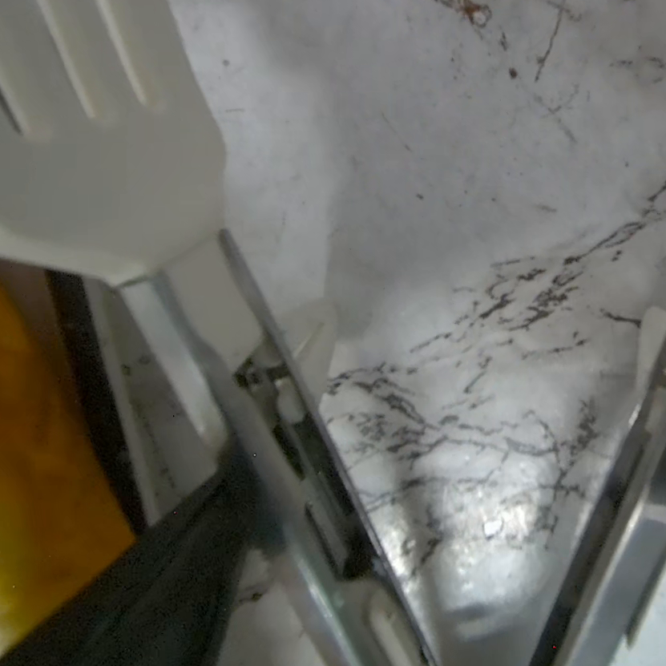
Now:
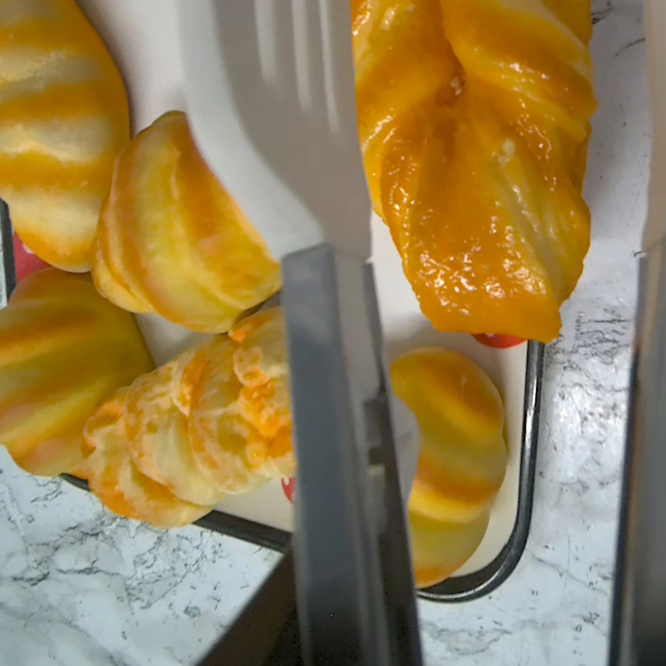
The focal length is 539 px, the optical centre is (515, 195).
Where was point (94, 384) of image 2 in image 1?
out of view
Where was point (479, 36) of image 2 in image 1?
out of view
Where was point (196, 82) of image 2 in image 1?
moved
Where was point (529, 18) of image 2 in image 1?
out of view
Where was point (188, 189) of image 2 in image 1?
out of view
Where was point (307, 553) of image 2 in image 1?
moved
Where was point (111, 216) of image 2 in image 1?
out of view
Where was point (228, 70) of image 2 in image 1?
moved
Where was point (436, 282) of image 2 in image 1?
out of view
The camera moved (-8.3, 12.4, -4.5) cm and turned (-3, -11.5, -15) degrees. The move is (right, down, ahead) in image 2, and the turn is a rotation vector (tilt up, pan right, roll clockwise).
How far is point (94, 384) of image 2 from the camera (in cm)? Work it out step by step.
Same point in image 1: out of view, so can't triangulate
Estimated depth ≈ 23.3 cm
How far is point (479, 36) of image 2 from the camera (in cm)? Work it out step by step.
Same point in image 1: out of view, so can't triangulate
Estimated depth ≈ 14.4 cm
